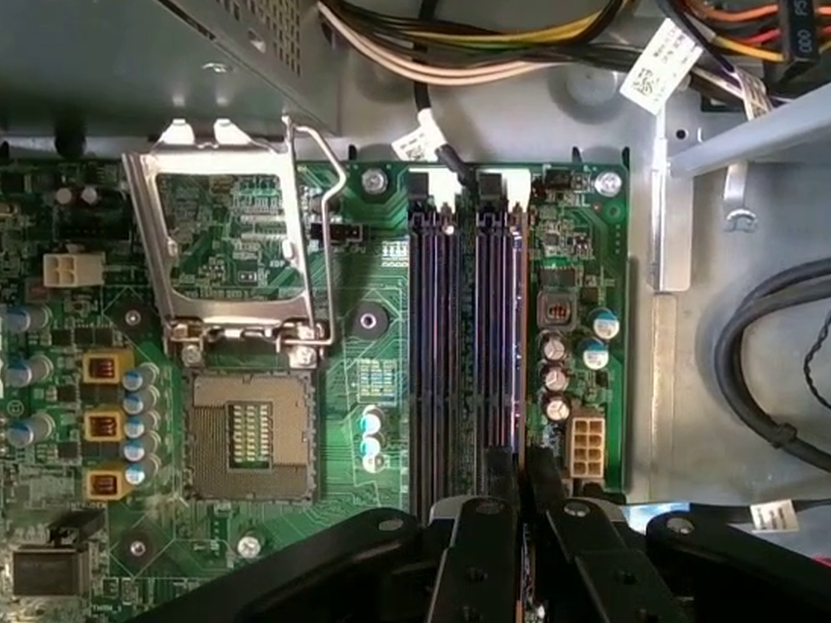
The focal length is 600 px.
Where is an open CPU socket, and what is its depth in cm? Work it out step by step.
Pixel: (250, 434)
Edge pixels: (187, 436), (313, 436)
Size in pixels = 313 - 187 = 126 px
Physical size ~ 4.0 cm
Depth = focal length * physical size / size in pixels = 600 * 4.0 / 126 = 19.0 cm
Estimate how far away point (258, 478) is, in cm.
18.9
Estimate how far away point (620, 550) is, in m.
0.10
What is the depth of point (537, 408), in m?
0.18
